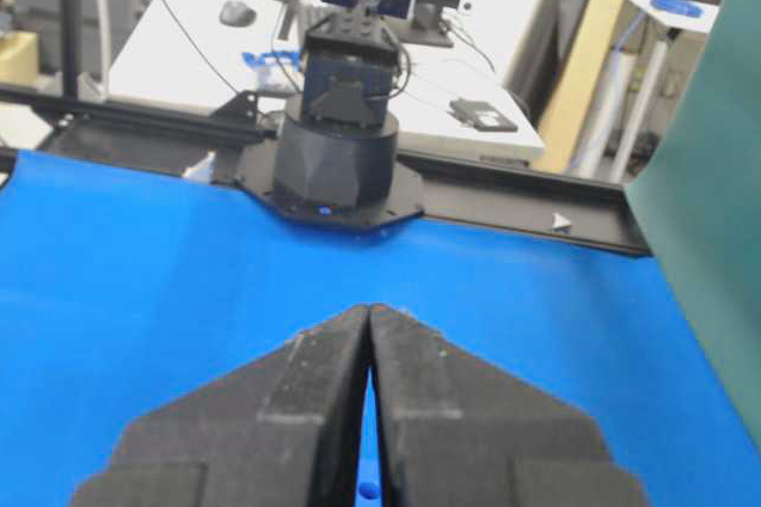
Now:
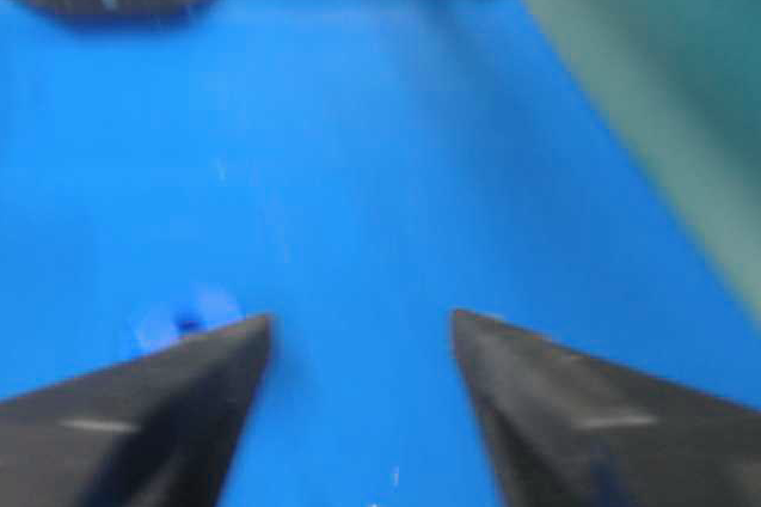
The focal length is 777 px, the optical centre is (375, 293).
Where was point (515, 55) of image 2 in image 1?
[660, 316]
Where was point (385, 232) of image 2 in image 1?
hidden
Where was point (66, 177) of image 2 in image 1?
[282, 344]
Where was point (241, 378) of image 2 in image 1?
on the gripper
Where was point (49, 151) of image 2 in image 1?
[272, 321]
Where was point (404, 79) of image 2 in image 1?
[561, 318]
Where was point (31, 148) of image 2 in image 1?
[259, 316]
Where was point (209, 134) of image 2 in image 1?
hidden
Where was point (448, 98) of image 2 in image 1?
[598, 342]
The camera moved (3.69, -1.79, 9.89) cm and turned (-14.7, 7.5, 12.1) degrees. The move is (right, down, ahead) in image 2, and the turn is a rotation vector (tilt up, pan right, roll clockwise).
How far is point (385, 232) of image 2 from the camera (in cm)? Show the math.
In image 1: hidden, so can't triangulate
Depth ≈ 48.0 cm
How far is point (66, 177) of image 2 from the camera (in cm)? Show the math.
In image 1: (282, 344)
Lens distortion: small
Corrected for the turn = (282, 344) rotated by (14.7, -7.5, -12.1) degrees = (167, 173)
Disparity in x = 167 - 66 = 101 px
Pixels from centre = 167 - 375 = -208 px
Depth = (focal length * move right - pixels from centre * move ahead) / disparity = (777 * 3.69 - (-208) * 9.89) / 101 = (2867.13 - (-2057.12)) / 101 = 4924.25 / 101 = 48.8 cm
